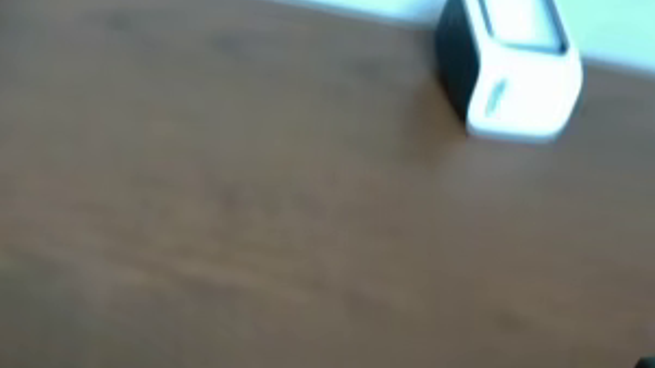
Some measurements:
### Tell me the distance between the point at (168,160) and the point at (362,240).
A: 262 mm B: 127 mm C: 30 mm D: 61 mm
B

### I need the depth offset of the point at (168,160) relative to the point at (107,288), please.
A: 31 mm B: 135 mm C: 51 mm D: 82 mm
D

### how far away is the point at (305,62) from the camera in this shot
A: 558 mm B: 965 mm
A

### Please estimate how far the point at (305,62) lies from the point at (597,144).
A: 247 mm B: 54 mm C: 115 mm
A

